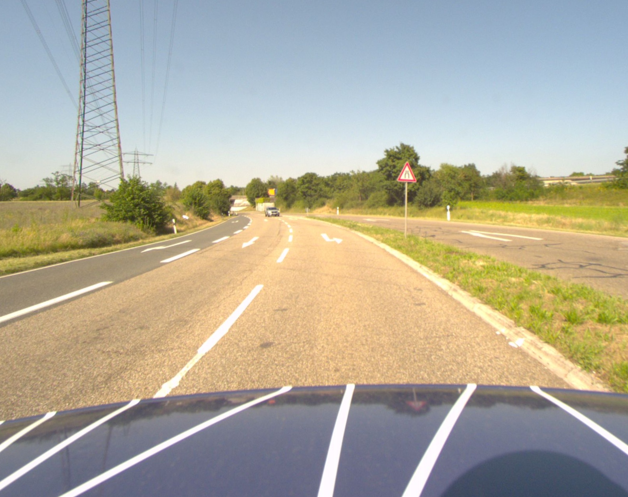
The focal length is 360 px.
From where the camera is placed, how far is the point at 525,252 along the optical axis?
1033 centimetres

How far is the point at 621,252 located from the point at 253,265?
420 inches

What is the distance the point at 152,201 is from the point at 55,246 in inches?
443

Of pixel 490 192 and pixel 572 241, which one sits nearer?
pixel 572 241

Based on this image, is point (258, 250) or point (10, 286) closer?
point (10, 286)

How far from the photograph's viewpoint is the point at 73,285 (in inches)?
358

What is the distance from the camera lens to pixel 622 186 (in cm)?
4712

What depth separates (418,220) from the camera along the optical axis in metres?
30.4

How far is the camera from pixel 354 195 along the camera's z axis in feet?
203

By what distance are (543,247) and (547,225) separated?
10.4 m

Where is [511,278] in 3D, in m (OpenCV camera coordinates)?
(3.75, 0.56, 6.51)

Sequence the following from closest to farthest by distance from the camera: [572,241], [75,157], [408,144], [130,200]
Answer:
[572,241] → [130,200] → [408,144] → [75,157]

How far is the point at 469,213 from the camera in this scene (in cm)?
3010

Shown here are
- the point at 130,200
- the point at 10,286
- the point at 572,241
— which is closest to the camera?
the point at 10,286

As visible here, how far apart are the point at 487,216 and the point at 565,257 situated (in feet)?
60.7

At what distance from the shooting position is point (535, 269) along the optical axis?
7.91 m

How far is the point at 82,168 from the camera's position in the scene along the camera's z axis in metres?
53.5

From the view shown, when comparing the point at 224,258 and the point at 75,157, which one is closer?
the point at 224,258

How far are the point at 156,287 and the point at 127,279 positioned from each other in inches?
65.3

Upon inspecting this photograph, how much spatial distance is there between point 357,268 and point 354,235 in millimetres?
9597

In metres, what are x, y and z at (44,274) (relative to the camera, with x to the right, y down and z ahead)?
(-7.36, 0.64, 10.96)

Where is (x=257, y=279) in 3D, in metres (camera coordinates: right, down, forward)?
(-1.24, 0.67, 8.61)

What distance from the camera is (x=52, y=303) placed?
747 centimetres
